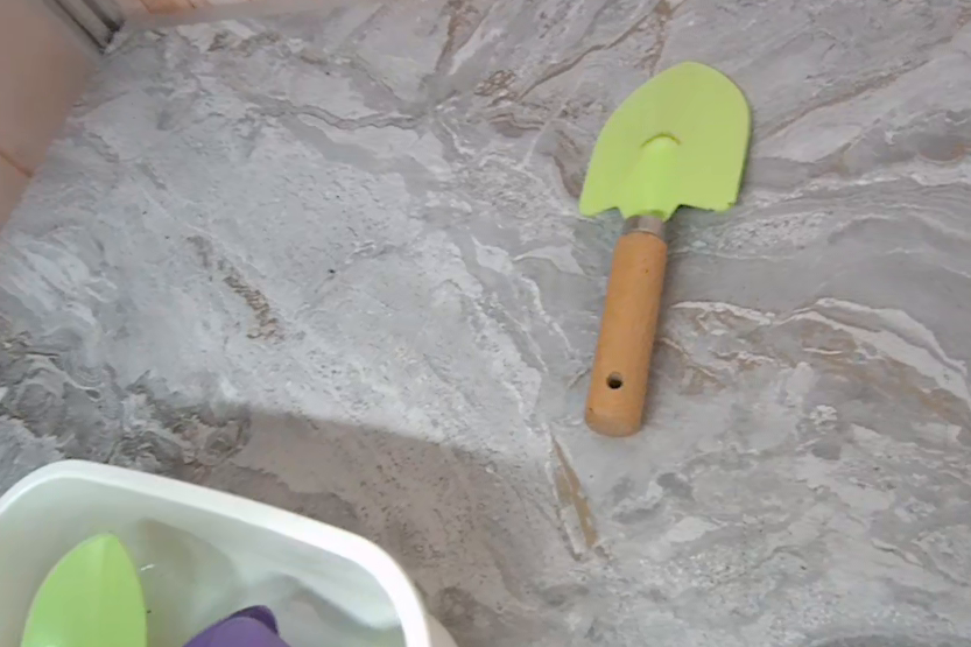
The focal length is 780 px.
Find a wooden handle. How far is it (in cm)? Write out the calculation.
Pixel: (635, 269)
Edge pixels: (611, 434), (647, 217)
Apparent span = sqrt((647 - 611)^2 + (434 - 217)^2) = 220 px
Actual span: about 8.9 cm
Depth = focal length * actual span / apparent span = 780 * 8.9 / 220 = 31.6 cm
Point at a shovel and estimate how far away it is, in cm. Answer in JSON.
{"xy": [675, 134], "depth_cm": 35.4}
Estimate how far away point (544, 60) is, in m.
0.428
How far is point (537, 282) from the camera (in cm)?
36.8
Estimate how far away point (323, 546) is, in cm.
26.7
